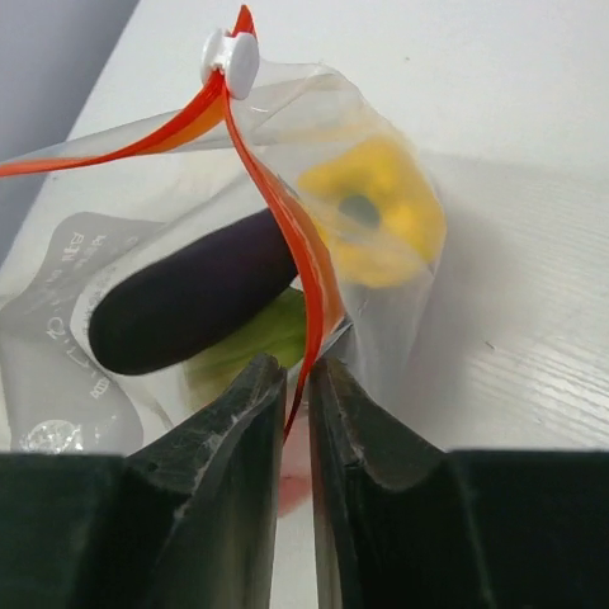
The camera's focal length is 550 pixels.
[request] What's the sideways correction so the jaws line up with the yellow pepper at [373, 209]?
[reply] 3.8cm to the right.
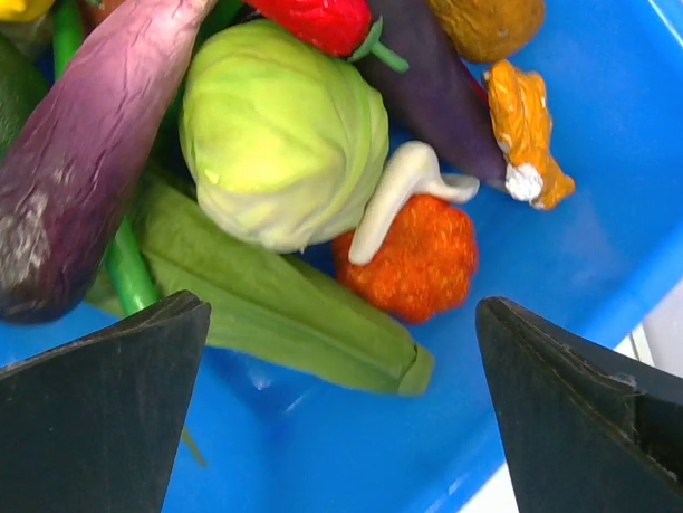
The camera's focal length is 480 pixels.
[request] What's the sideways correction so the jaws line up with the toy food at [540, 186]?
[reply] 10.6cm to the right.
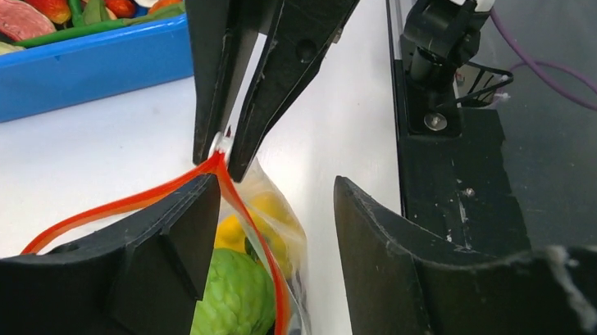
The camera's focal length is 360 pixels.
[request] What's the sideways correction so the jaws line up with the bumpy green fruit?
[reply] 2.7cm to the left.
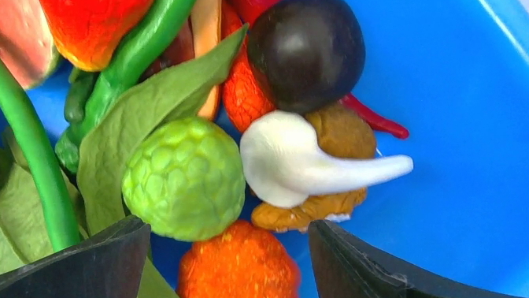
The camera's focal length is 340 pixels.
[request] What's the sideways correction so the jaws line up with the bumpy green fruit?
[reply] 2.4cm to the left.
